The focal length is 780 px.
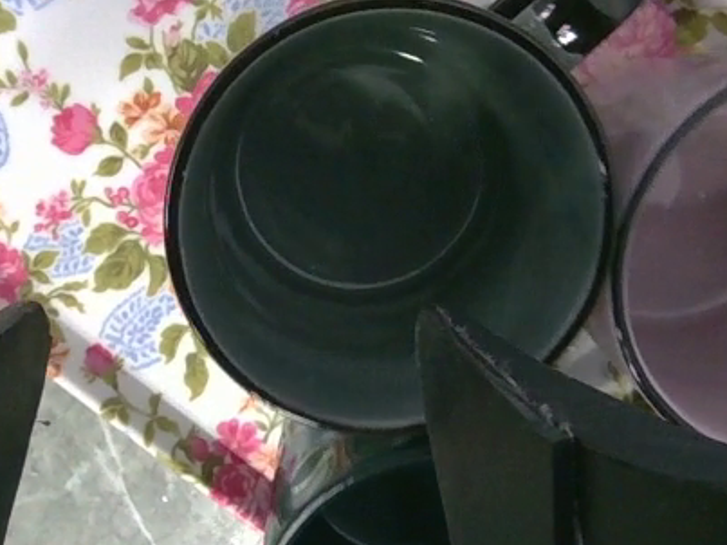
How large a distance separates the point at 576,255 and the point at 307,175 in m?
0.081

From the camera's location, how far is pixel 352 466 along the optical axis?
177 mm

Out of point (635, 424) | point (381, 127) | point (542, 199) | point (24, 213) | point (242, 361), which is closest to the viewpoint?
point (635, 424)

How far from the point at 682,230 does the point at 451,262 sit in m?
0.074

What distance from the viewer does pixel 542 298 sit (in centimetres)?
18.2

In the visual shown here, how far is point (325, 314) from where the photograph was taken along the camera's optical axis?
21.7 cm

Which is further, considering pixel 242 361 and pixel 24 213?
pixel 24 213

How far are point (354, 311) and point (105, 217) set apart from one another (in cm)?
8.5

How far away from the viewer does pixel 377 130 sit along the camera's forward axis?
0.219 m

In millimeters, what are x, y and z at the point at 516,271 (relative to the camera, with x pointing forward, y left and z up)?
(197, -36, 1)

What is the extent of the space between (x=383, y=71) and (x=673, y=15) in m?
0.090

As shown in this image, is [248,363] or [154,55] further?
[154,55]

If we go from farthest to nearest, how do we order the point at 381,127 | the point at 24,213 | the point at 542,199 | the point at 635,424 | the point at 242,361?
1. the point at 24,213
2. the point at 381,127
3. the point at 542,199
4. the point at 242,361
5. the point at 635,424

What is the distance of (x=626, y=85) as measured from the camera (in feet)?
0.698

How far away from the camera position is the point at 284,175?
0.220m

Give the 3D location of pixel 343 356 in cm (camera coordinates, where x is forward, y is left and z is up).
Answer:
(19.1, 0.5, -2.0)

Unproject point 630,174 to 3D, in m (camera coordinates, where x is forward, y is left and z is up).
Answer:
(0.166, -0.053, 0.020)

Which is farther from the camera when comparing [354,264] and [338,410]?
[354,264]

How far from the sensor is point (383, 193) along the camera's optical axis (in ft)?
0.738

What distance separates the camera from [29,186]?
0.237 metres

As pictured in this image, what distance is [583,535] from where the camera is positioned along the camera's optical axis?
7.8cm

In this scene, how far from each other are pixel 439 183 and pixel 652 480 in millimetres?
163

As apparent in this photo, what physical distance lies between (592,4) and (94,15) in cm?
14.5
